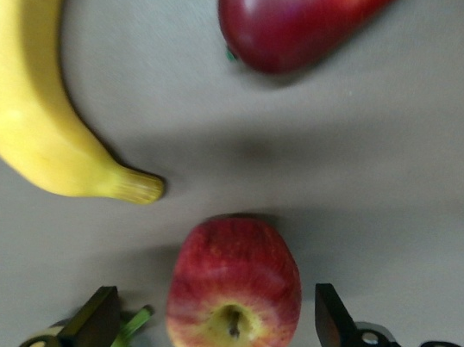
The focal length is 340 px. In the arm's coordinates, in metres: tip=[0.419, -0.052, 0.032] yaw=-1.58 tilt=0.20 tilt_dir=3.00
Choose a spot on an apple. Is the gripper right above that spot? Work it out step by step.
Apple: pixel (234, 302)
Spot straight below the gripper: (218, 292)
Error right in the picture ≈ 0.008 m
Error up in the picture ≈ 0.001 m
Picture right, in the arm's axes = (cos(yaw), sin(yaw)) = (cos(-1.58), sin(-1.58)) = (-0.009, -1.000)
Picture up, in the arm's axes = (-sin(yaw), cos(yaw)) = (1.000, -0.009)
Move = error right · picture right + error up · picture up = 0.008 · (-0.009, -1.000) + 0.001 · (1.000, -0.009) = (0.001, -0.008) m
Target = tip + move = (0.419, -0.052) + (0.001, -0.008) = (0.420, -0.060) m
Distance to move = √(0.001² + (-0.008)²) = 0.008 m
Lined up (within 0.02 m)? 0.008 < 0.02, so yes
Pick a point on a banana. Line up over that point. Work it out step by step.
Banana: pixel (15, 98)
Spot straight below the gripper: (218, 292)
Error right in the picture ≈ -0.090 m
Error up in the picture ≈ 0.095 m
Picture right, in the arm's axes = (cos(yaw), sin(yaw)) = (cos(-1.58), sin(-1.58)) = (-0.009, -1.000)
Picture up, in the arm's axes = (-sin(yaw), cos(yaw)) = (1.000, -0.009)
Move = error right · picture right + error up · picture up = -0.090 · (-0.009, -1.000) + 0.095 · (1.000, -0.009) = (0.096, 0.089) m
Target = tip + move = (0.419, -0.052) + (0.096, 0.089) = (0.515, 0.037) m
Distance to move = √(0.096² + 0.089²) = 0.131 m
Already lined up (within 0.02 m)? 0.131 ≥ 0.02, so no
